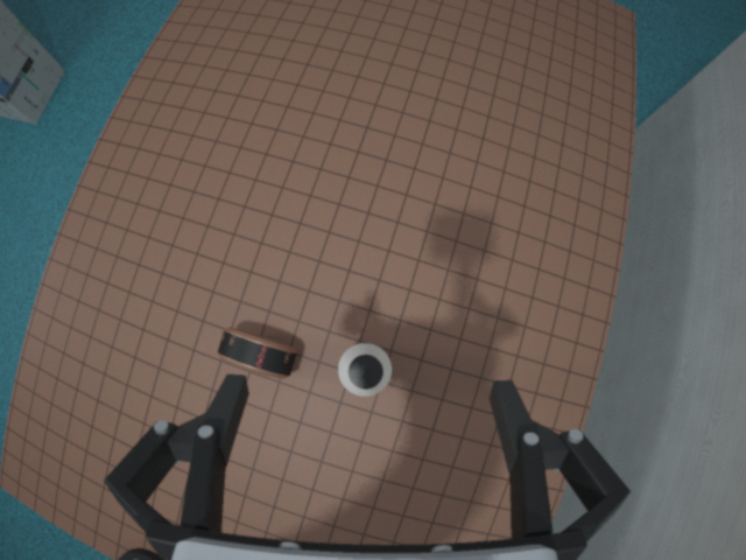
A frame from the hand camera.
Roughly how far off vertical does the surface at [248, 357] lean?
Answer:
about 87°
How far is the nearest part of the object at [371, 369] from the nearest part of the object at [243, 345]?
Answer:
about 0.05 m
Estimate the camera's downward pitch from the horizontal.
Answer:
about 80°
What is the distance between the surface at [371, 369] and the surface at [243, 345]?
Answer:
about 0.14 m
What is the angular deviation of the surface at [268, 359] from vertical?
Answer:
about 59°
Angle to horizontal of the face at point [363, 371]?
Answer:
about 0°
